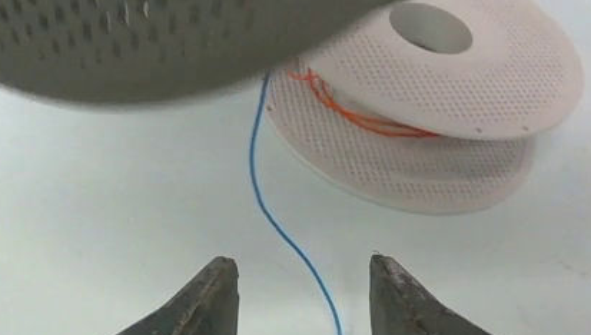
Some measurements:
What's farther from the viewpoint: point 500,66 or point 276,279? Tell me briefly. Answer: It would be point 500,66.
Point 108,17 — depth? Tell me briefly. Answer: I'd estimate 103 mm.
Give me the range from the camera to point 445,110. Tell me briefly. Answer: Looks like 332 mm.
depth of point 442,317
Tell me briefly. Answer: 101 mm.
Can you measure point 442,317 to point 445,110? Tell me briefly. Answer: Roughly 244 mm in a straight line.
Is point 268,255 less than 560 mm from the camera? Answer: Yes.
